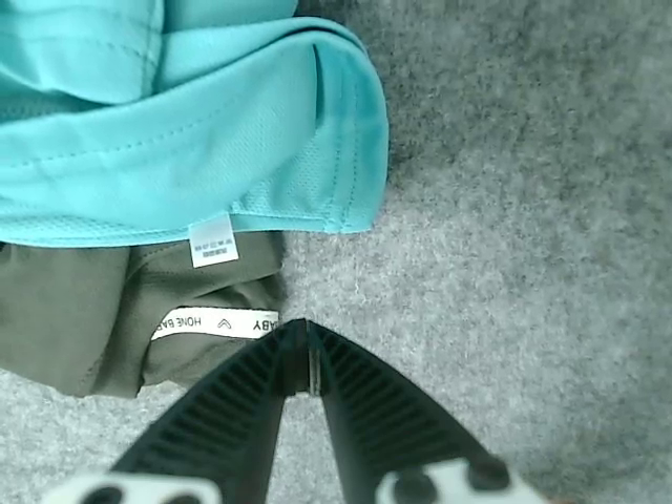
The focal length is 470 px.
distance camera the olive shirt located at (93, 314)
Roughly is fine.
15 centimetres
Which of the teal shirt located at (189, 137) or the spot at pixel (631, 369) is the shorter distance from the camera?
the teal shirt located at (189, 137)
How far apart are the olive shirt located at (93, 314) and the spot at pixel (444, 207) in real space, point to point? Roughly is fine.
12 centimetres
